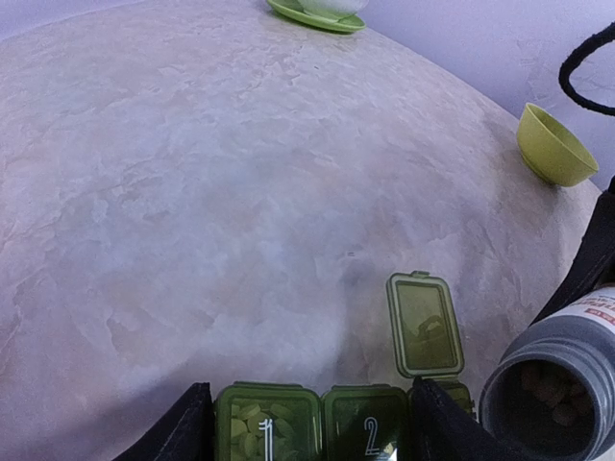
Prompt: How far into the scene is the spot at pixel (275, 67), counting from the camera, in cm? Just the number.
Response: 27.0

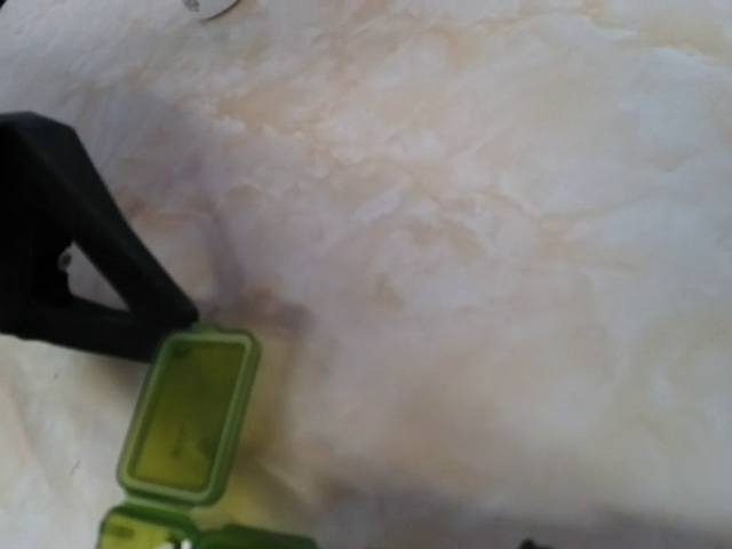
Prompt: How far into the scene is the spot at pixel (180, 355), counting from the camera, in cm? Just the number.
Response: 13.6

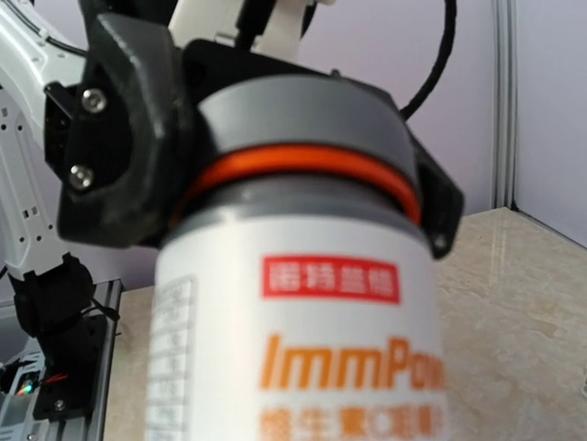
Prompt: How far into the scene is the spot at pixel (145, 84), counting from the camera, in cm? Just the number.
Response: 8.3

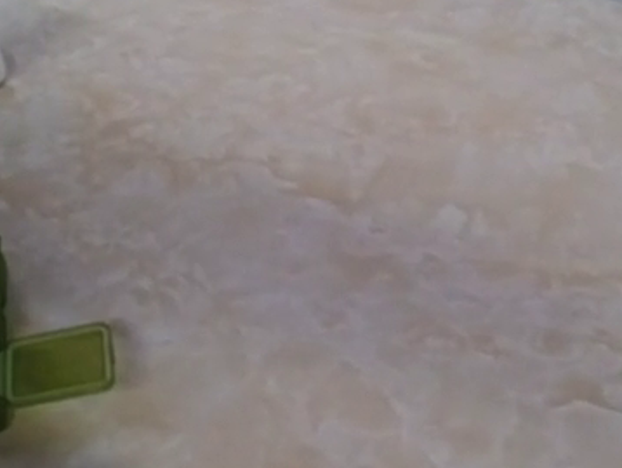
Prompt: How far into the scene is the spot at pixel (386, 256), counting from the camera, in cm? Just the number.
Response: 36.2

